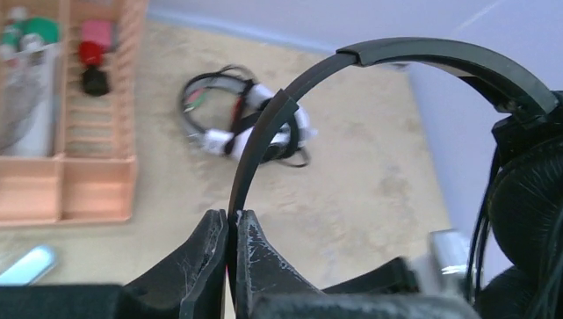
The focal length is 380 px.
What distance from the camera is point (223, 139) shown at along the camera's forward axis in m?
0.558

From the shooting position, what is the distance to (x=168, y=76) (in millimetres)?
616

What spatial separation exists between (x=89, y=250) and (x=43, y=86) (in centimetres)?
22.0

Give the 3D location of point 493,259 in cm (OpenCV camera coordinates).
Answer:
(42.6, 20.2, 79.3)

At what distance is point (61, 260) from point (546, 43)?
2.896ft

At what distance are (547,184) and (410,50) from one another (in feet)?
0.228

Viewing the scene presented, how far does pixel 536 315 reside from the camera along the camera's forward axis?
14.7 centimetres

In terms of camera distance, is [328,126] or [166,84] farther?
[328,126]

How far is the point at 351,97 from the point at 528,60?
1.105 ft

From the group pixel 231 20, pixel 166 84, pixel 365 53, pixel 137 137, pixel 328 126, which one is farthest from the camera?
pixel 328 126

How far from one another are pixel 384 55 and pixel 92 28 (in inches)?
22.02

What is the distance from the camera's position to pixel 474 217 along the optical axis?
0.822 meters

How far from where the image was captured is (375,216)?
2.447ft

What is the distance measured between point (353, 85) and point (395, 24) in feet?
0.507

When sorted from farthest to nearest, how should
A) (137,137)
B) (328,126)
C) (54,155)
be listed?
(328,126)
(137,137)
(54,155)

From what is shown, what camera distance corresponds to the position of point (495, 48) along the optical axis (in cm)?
80.6

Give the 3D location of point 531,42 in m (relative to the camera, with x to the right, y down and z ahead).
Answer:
(0.478, -0.224, 0.749)

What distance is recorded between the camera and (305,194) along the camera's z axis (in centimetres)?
67.7

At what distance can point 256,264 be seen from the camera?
8.9cm

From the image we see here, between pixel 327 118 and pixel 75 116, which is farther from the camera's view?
pixel 327 118

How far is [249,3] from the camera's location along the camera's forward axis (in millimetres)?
674

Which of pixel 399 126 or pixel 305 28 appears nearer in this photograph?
pixel 305 28

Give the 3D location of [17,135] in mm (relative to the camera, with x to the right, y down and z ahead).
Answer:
(-331, -30, 446)
